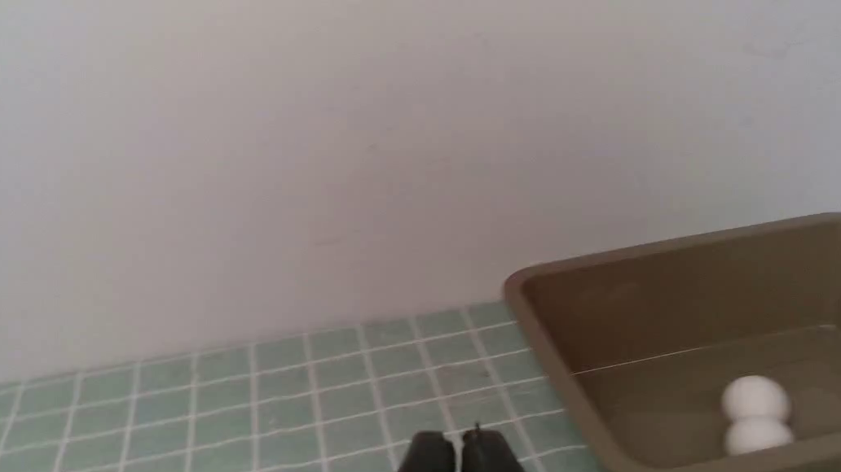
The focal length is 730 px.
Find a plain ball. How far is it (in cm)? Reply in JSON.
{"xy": [755, 397], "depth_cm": 48.8}
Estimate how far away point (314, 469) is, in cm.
50.9
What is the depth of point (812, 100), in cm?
63.6
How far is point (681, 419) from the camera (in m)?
0.53
